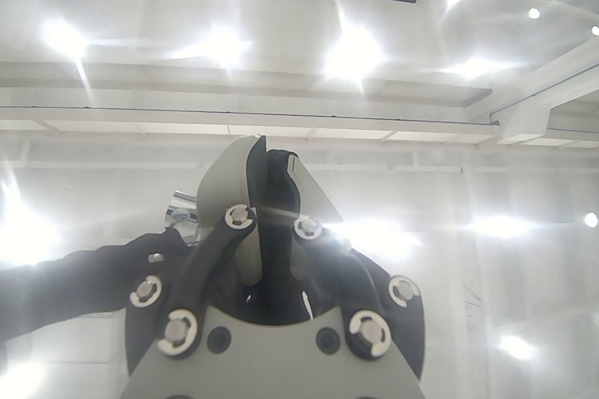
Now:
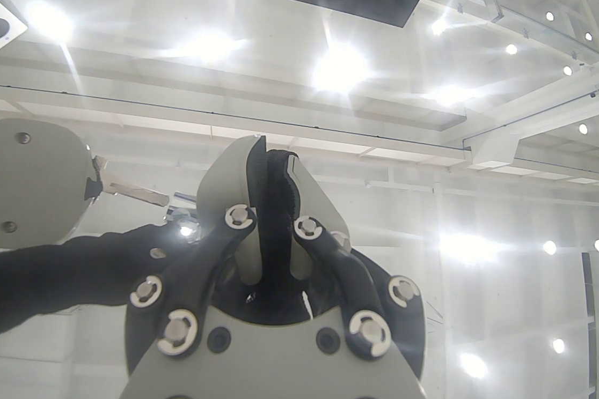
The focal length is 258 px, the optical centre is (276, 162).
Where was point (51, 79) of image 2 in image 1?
[73, 95]
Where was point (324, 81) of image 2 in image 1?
[339, 68]
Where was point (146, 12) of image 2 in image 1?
[154, 20]
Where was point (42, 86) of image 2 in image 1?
[65, 103]
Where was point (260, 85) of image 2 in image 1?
[272, 79]
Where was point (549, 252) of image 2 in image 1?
[590, 225]
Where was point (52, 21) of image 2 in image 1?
[67, 40]
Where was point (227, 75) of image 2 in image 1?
[239, 73]
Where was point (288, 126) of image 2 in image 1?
[304, 118]
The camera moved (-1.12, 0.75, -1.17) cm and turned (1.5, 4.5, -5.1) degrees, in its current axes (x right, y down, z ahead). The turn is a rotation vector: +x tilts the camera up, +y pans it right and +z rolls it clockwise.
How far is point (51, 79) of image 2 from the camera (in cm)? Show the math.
In image 1: (73, 95)
Lens distortion: too large to triangulate
Depth ≈ 456.2 cm
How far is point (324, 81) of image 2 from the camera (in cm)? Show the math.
In image 1: (339, 68)
Lens distortion: small
Without the rotation = (339, 68) rotated by (-1.5, -4.5, 5.1) degrees = (325, 82)
Shift in x = 325 − 324 = 1 px, too small to triangulate
Depth ≈ 493.3 cm
